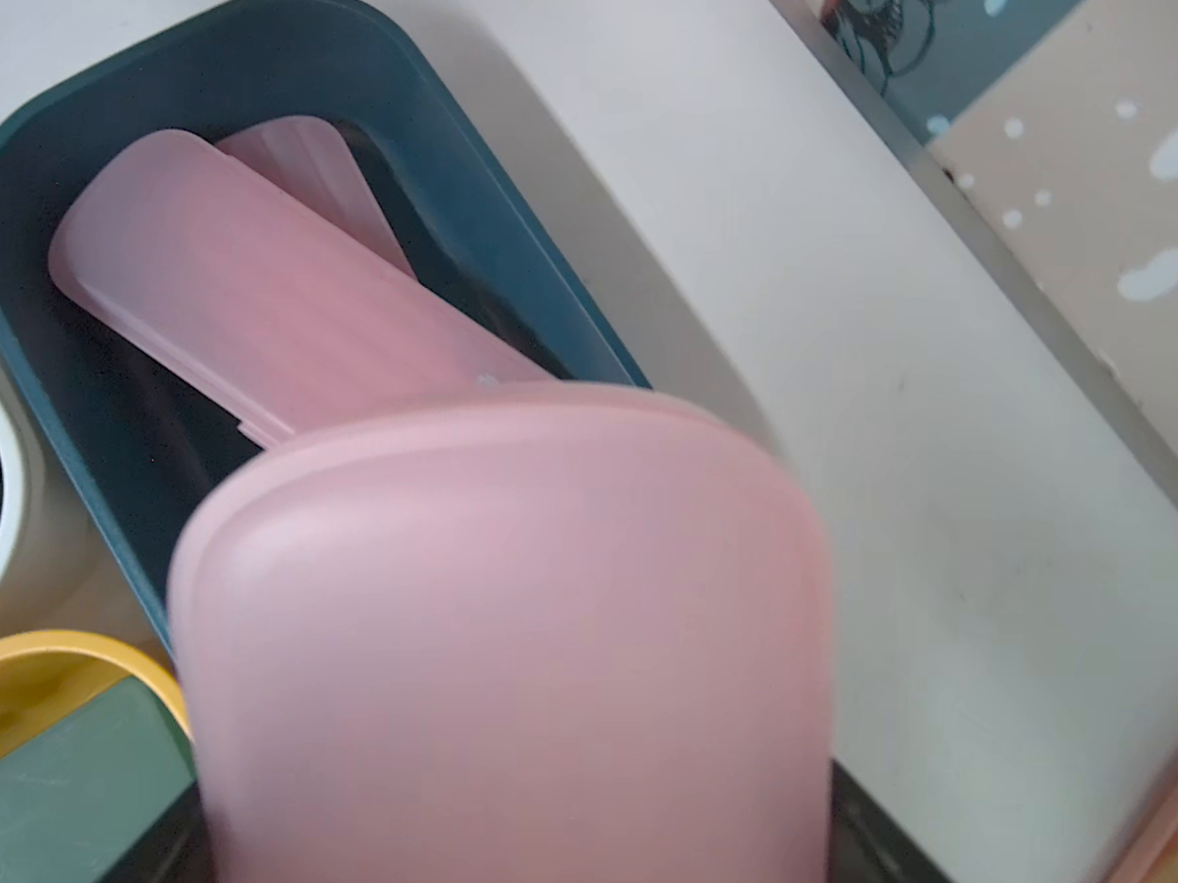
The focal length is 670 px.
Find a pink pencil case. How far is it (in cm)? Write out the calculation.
Position in the image: (282, 314)
Edge pixels: (222, 406), (353, 237)
Size in pixels = √((353 − 222)² + (406 − 237)²) = 214 px
Physical size ≈ 7.6 cm
Depth = focal length × physical size / size in pixels = 670 × 7.6 / 214 = 23.8 cm
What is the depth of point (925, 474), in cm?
30.1
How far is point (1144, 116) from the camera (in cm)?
30.0
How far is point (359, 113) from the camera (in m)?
0.283
